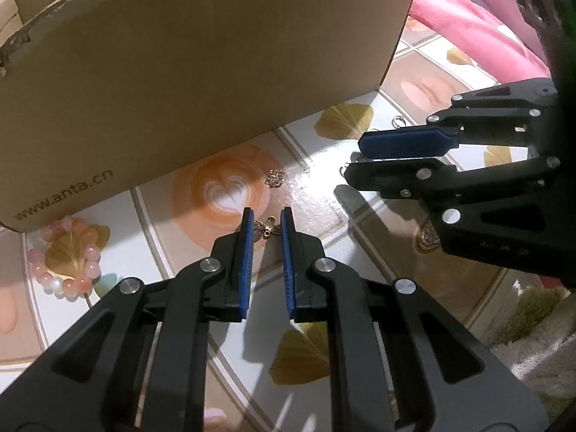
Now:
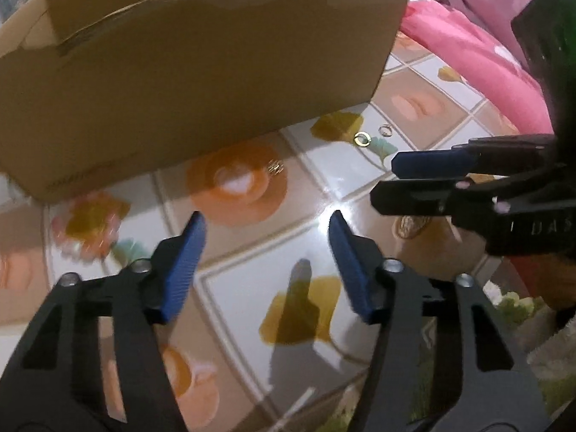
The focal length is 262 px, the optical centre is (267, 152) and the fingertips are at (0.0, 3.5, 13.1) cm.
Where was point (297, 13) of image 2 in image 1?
out of view
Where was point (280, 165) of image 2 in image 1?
[281, 175]
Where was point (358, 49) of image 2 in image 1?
[367, 28]
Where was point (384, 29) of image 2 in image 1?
[395, 5]
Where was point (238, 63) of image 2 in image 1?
[220, 52]
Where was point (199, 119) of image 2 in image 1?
[178, 125]
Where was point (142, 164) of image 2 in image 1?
[119, 181]
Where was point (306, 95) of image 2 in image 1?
[307, 85]
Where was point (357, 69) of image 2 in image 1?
[366, 52]
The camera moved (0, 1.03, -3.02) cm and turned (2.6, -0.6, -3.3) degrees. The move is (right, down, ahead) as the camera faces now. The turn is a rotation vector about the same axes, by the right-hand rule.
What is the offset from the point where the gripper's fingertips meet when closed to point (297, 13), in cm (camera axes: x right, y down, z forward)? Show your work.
Same point in image 1: out of view, so can't triangulate
Depth ~ 12.4 cm
Right of the camera ~ 1.6 cm
Down from the camera ~ -7.4 cm
Offset = (right, down, depth) - fingertips = (1.6, -7.4, 12.4) - (0.0, 3.5, 13.1) = (1.6, -10.9, -0.7) cm
Would closing now pinch that exact spot? no
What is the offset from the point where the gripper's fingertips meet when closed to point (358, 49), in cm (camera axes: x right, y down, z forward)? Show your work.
Same point in image 1: (367, 28)
Lens distortion: too large to triangulate
Depth ~ 16.7 cm
Right of the camera ~ 6.4 cm
Down from the camera ~ -7.3 cm
Offset = (right, down, depth) - fingertips = (6.4, -7.3, 16.7) - (0.0, 3.5, 13.1) = (6.4, -10.8, 3.6) cm
Would closing now pinch that exact spot? no
